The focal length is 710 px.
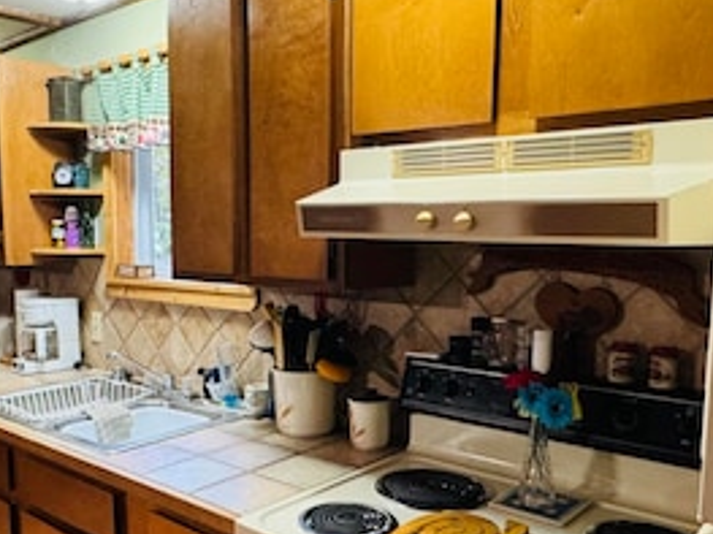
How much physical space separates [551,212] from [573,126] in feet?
0.84

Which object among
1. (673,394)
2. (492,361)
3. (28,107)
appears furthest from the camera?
(28,107)

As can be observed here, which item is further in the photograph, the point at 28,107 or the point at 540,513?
the point at 28,107

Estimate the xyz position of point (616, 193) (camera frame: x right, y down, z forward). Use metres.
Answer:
(0.39, -0.11, 1.14)

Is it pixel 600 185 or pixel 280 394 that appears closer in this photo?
pixel 600 185

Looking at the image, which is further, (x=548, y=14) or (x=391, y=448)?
(x=391, y=448)

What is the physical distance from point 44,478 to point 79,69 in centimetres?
171

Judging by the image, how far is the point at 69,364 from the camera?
2.90 metres

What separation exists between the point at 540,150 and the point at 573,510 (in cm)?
73

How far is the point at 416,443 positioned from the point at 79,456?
866mm

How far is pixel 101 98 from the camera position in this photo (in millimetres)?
2727

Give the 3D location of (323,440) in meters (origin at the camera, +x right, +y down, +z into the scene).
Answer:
(-0.10, 0.49, 1.97)

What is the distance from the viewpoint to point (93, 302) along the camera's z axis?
2.90 m

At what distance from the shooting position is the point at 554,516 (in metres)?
1.44

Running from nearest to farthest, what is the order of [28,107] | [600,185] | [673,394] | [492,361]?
[600,185]
[673,394]
[492,361]
[28,107]

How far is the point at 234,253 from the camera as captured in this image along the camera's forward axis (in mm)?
1894

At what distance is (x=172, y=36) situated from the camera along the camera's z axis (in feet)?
6.61

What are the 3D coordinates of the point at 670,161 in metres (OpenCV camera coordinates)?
(0.51, -0.17, 1.23)

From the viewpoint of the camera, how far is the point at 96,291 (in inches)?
114

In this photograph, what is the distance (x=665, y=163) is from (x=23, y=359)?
258 cm

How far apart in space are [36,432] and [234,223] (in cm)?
84

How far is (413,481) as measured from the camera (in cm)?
161

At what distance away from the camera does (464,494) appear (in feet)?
5.05
